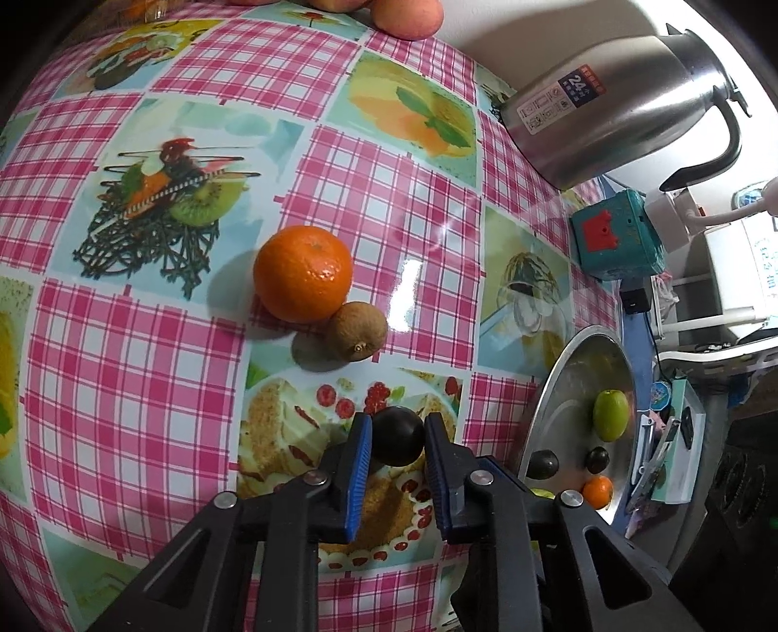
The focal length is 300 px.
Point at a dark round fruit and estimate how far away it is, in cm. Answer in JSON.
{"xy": [398, 429], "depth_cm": 11.9}
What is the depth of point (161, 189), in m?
0.096
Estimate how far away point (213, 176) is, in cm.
10.9
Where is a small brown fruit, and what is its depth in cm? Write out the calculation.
Pixel: (358, 327)
Edges: (335, 353), (378, 310)
Size in the image = √((378 - 335)² + (353 - 310)²) = 61 px
Real size ≈ 2.4 cm
Depth = focal length · real size / size in the image = 300 · 2.4 / 61 = 11.8 cm
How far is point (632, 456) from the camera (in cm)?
23.4
